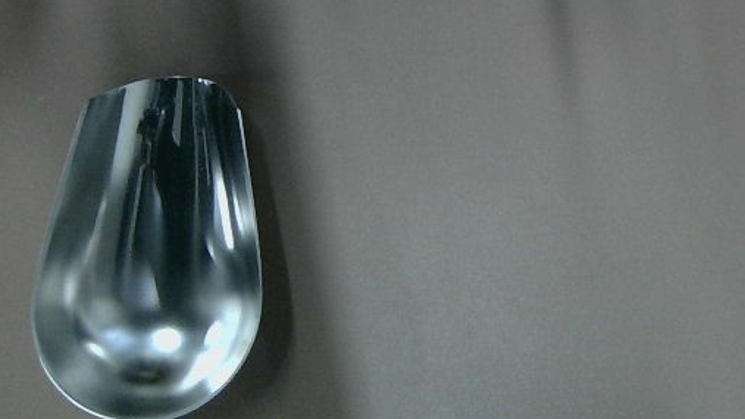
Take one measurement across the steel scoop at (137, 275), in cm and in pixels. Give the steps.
Physical size ≈ 9.4 cm
Edges: (40, 275), (260, 275)
Size in the image = 260 − 40 = 220 px
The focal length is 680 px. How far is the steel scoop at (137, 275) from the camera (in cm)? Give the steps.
Depth = focal length × physical size / size in the image = 680 × 9.4 / 220 = 29.1 cm
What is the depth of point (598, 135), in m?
0.332
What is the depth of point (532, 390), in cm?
34.1
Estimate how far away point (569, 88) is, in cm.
33.0
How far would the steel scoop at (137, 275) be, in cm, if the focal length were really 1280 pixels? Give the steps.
Depth = focal length × physical size / size in the image = 1280 × 9.4 / 220 = 54.7 cm
